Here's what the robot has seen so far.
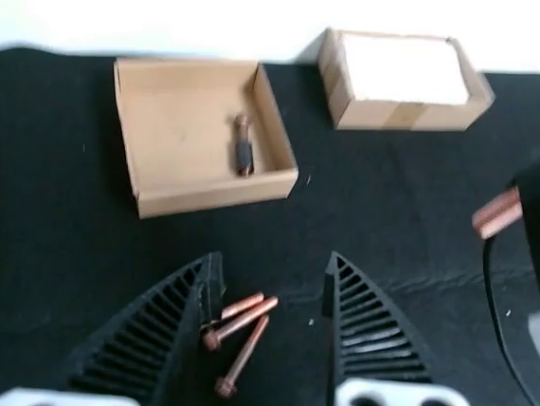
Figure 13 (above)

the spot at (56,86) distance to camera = 42cm
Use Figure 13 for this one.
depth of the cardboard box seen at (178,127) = 44cm
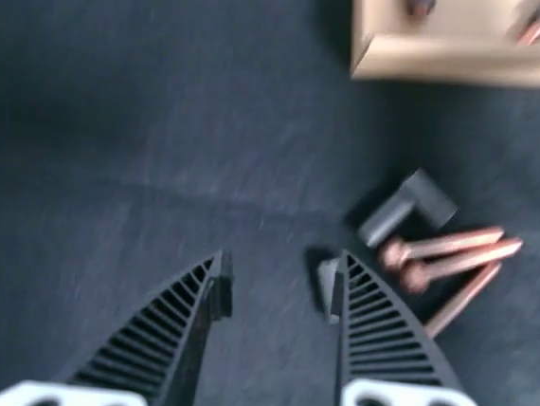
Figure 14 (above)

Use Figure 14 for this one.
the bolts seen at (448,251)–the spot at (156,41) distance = 21cm
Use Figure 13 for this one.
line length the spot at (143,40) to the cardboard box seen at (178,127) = 11cm
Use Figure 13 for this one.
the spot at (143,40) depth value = 46cm
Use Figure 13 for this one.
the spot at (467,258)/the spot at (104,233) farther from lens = The spot at (467,258)
